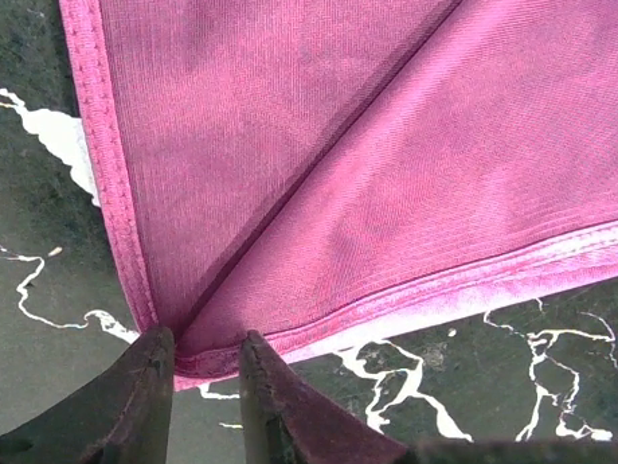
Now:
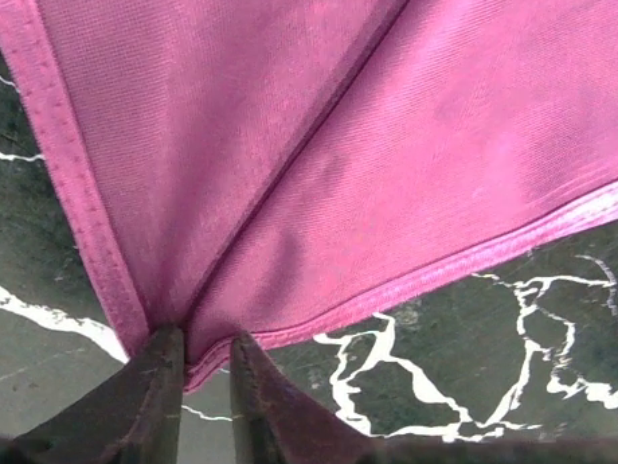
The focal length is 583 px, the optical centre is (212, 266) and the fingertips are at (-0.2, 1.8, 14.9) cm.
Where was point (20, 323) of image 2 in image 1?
[119, 345]
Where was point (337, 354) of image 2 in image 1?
[373, 388]
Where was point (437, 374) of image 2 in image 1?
[457, 411]
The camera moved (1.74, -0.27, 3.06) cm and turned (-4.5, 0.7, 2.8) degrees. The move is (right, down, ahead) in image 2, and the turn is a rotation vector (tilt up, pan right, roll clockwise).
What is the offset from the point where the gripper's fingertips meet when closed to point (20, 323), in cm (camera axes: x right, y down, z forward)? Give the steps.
Same point in image 1: (119, 345)
Lens distortion: small
With the camera's turn undone = (119, 345) rotated by (4.5, -0.7, -2.8) degrees = (115, 303)
Disparity in x = 115 - 20 = 95 px
Pixels from centre = 115 - 212 = -97 px
Depth = (focal length · move right - pixels from centre · move ahead) / disparity = (583 · 1.74 - (-97) · 3.06) / 95 = (1014.42 - (-296.82)) / 95 = 1311.24 / 95 = 13.8 cm
Right of the camera = (x - centre x) · depth / focal length = (20 - 212) · 13.8 / 583 = -4.5 cm
Down from the camera = (y - centre y) · depth / focal length = (323 - 266) · 13.8 / 583 = 1.3 cm
From the fingertips = (right, down, depth) - fingertips = (-4.5, 1.3, 13.8) - (-0.2, 1.8, 14.9) = (-4.3, -0.5, -1.1) cm
Would the fingertips close on that exact spot? maybe
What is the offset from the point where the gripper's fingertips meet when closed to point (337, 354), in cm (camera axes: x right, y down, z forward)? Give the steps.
Same point in image 1: (373, 388)
Lens distortion: small
With the camera's turn undone = (373, 388) rotated by (4.5, -0.7, -2.8) degrees = (368, 333)
Disparity in x = 368 - 337 = 31 px
Pixels from centre = 368 - 212 = 156 px
Depth = (focal length · move right - pixels from centre · move ahead) / disparity = (583 · 1.74 - 156 · 3.06) / 31 = (1014.42 - 477.36) / 31 = 537.06 / 31 = 17.3 cm
Right of the camera = (x - centre x) · depth / focal length = (337 - 212) · 17.3 / 583 = 3.7 cm
Down from the camera = (y - centre y) · depth / focal length = (354 - 266) · 17.3 / 583 = 2.6 cm
From the fingertips = (right, down, depth) - fingertips = (3.7, 2.6, 17.3) - (-0.2, 1.8, 14.9) = (3.9, 0.8, 2.4) cm
Would the fingertips close on that exact spot? no
